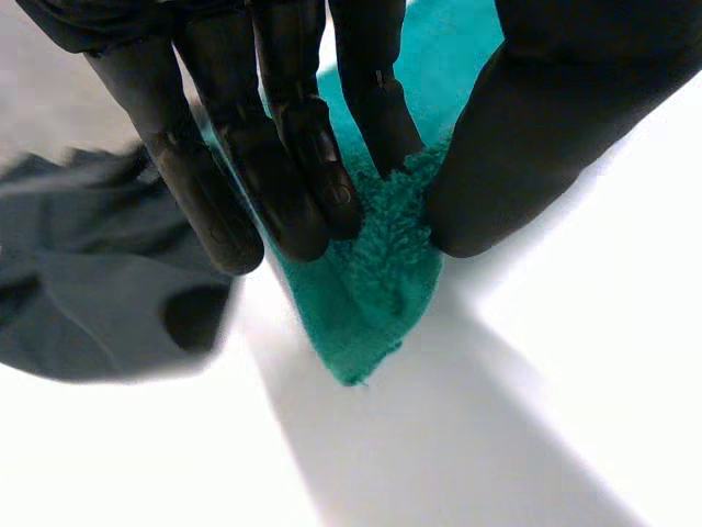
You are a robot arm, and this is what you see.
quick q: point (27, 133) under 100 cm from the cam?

Yes.

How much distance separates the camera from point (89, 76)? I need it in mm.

Its depth is about 585 mm.

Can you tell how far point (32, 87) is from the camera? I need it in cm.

It's 56.3 cm away.

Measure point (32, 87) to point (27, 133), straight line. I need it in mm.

Roughly 62 mm in a straight line.

